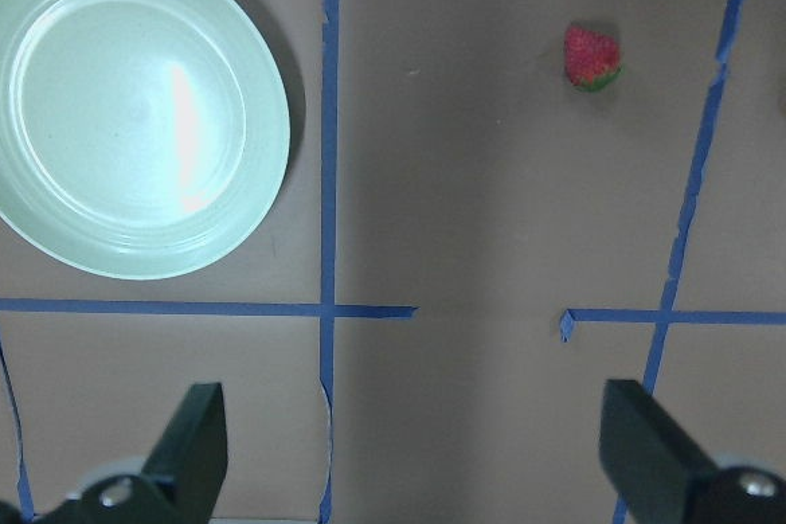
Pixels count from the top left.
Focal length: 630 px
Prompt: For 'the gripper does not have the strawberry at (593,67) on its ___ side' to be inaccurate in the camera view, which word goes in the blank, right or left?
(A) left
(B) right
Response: (B)

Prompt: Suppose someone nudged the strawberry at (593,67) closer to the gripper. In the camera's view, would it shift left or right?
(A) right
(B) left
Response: (B)

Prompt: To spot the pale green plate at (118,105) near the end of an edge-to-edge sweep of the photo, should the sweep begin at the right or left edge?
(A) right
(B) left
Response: (A)

